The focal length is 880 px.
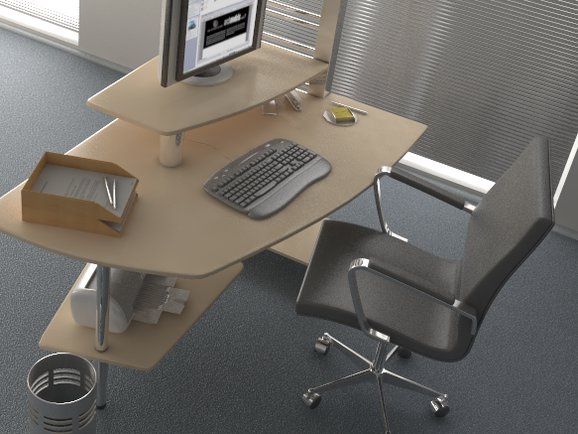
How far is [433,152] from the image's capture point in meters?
4.49

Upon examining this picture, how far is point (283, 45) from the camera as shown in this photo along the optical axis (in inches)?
180

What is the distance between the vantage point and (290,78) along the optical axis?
3.28 meters

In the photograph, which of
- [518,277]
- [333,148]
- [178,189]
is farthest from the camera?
[518,277]

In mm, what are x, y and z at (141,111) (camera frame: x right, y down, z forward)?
(-499, -355, 2935)

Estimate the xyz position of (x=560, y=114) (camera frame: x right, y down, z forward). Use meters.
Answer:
(1.23, -0.47, 4.11)

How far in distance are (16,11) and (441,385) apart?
3.59 m

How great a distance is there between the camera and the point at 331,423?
314 cm

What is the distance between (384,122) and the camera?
11.2 ft

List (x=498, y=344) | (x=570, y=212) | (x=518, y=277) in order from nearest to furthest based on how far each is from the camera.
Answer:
(x=498, y=344) → (x=518, y=277) → (x=570, y=212)

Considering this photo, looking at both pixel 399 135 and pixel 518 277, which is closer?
pixel 399 135

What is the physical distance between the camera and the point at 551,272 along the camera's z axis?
4039mm

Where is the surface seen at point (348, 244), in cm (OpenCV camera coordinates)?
(20, 10, 307)

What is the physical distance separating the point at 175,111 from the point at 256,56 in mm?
564

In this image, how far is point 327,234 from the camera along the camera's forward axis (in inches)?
123

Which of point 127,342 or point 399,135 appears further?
point 399,135

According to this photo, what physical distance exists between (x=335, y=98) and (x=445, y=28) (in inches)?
35.8

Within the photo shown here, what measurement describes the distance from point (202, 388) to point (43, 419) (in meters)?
0.71

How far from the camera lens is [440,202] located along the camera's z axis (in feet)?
14.4

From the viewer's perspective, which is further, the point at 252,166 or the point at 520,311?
the point at 520,311

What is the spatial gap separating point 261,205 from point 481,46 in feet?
5.81

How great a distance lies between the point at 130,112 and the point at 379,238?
0.97m

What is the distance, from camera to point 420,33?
13.8 feet
